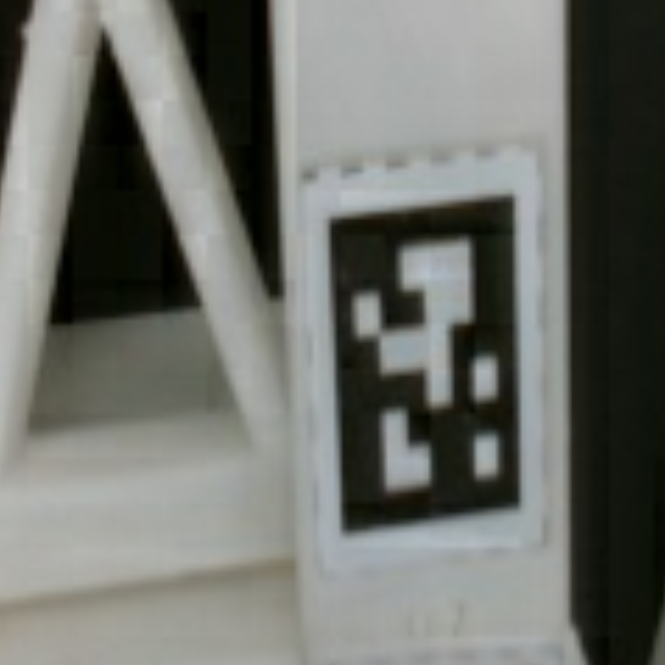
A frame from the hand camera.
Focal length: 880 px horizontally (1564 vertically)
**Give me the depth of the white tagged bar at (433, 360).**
9.1 cm

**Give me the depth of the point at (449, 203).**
8.9 cm

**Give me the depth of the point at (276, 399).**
10.0 cm

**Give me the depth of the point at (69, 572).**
10.5 cm

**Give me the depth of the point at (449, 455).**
9.2 cm

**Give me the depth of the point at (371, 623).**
9.4 cm

